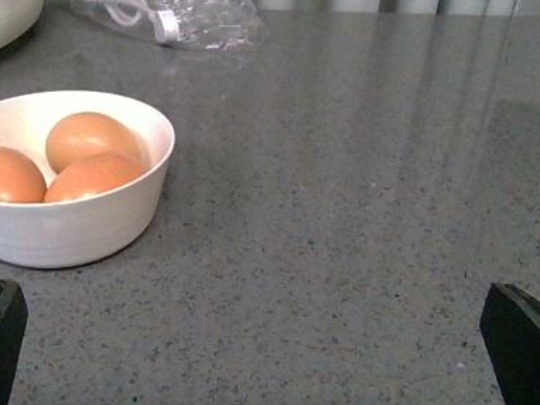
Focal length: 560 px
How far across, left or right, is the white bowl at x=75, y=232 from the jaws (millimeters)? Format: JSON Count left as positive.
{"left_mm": 61}
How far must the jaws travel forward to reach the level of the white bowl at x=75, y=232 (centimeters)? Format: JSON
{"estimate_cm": 12.1}
